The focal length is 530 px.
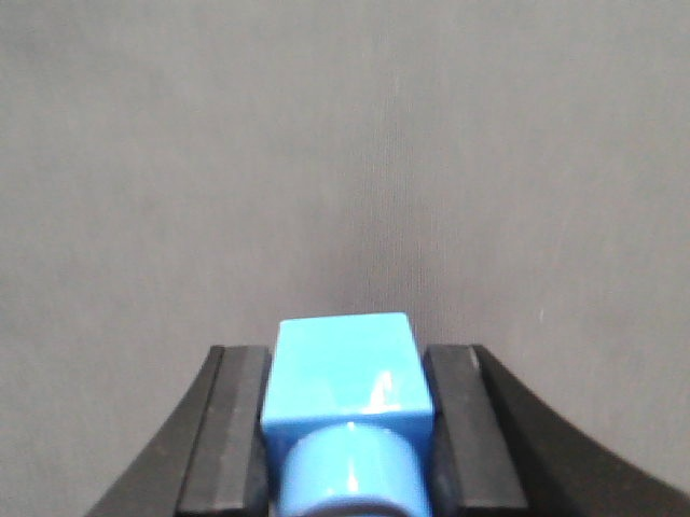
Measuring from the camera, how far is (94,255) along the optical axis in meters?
0.428

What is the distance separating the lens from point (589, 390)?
36.6 centimetres

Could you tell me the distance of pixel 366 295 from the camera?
405mm

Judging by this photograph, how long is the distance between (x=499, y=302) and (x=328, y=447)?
1.100 ft

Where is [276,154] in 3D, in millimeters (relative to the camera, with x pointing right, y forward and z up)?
(-59, 474, 78)

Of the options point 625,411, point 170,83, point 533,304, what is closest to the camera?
point 625,411

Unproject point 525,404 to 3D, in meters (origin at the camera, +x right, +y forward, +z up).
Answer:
(0.031, 0.091, -0.028)

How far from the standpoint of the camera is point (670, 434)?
35.1 cm

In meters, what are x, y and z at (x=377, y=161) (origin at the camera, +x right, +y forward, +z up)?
(0.030, 0.467, 0.071)

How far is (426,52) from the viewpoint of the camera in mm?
530

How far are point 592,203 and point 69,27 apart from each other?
53.7 cm

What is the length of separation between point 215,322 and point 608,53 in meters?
0.445

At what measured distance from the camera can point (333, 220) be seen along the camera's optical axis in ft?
1.440

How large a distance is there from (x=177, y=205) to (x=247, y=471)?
397 mm

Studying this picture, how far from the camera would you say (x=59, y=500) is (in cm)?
34.3

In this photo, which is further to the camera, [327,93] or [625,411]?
[327,93]

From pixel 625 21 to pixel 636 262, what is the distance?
27.7 cm

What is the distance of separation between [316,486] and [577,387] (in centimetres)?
33.7

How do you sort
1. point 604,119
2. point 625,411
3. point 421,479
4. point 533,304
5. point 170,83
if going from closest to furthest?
point 421,479 → point 625,411 → point 533,304 → point 604,119 → point 170,83

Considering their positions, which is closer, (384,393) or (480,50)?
(384,393)

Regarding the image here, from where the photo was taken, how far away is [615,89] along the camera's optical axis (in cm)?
49.8

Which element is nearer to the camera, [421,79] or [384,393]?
[384,393]

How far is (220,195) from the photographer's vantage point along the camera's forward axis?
45.4cm
